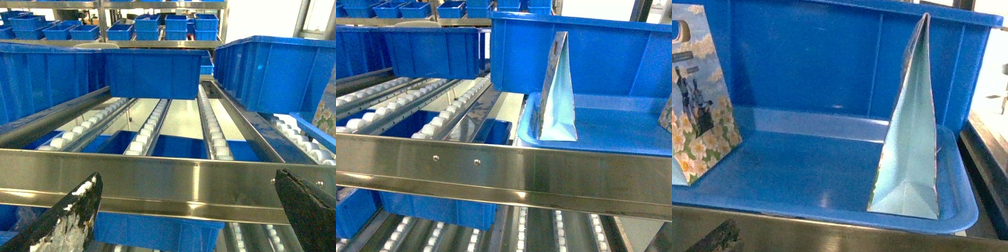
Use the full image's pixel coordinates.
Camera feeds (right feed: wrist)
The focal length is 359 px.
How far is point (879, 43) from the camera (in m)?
0.449
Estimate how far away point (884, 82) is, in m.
0.468
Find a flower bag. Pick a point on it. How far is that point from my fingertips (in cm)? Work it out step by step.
Where the fingertips would meet: at (889, 232), depth ≈ 10.1 cm
Flower bag: at (677, 95), depth ≈ 32.2 cm
Ahead = object depth - fingertip depth = 32.2 - 10.1 = 22.1 cm
Right of the fingertips ≈ -17.2 cm
Down from the fingertips ≈ -7.3 cm
Distance = sqrt(ahead^2 + right^2 + down^2) = sqrt(22.1^2 + (-17.2)^2 + (-7.3)^2) = 28.9 cm
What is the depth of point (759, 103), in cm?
49.5
